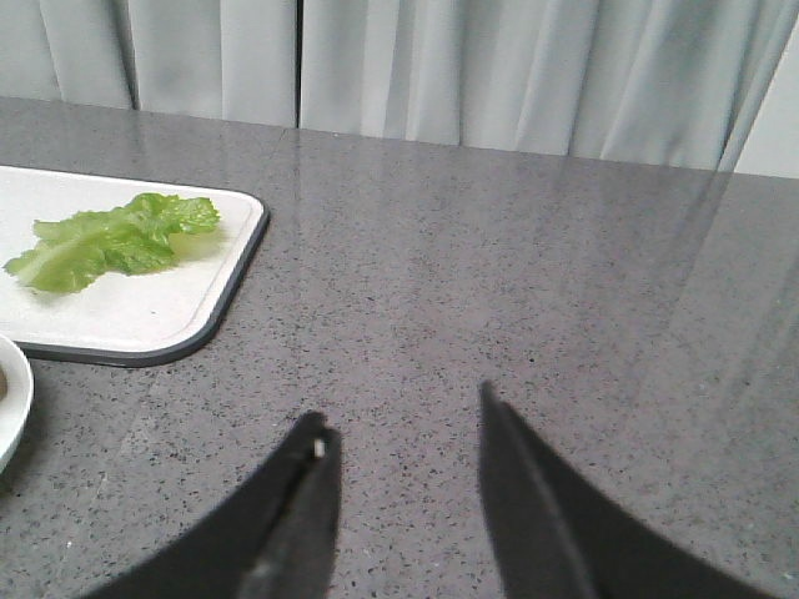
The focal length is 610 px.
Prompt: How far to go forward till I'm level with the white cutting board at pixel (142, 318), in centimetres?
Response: roughly 27.3 centimetres

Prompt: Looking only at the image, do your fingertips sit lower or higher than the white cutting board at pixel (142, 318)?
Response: lower

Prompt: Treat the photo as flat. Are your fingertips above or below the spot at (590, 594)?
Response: above

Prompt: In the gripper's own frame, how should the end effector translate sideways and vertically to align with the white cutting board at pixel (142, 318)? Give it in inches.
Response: 6.7 inches left, 3.6 inches down

